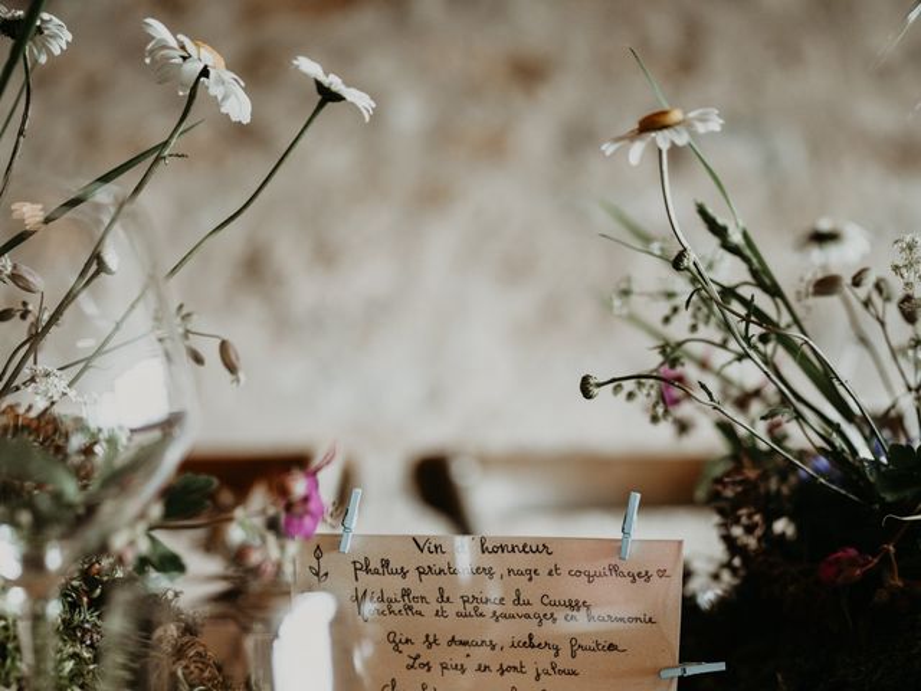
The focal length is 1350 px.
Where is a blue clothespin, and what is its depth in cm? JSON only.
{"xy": [629, 526], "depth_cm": 51.2}
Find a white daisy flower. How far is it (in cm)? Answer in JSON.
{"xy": [665, 131], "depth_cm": 50.4}
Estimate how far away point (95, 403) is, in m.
0.48
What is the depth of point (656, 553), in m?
0.52
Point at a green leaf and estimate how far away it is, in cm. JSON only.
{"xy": [189, 497], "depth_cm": 52.2}
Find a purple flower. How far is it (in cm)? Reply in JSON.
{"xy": [304, 511], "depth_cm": 53.1}
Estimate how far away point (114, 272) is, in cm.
48.2
